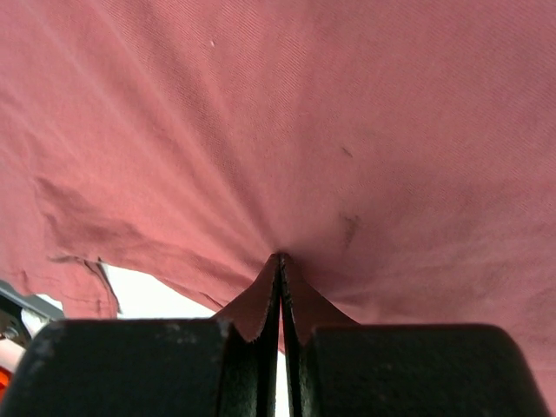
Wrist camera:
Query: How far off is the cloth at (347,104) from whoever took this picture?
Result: Roughly 98 millimeters
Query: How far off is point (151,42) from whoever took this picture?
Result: Roughly 110 millimeters
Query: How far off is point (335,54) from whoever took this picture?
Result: Roughly 92 millimeters
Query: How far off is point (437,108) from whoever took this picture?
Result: Roughly 90 millimeters
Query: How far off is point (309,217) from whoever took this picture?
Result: Roughly 126 millimeters
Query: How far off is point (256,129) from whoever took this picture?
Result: Roughly 114 millimeters
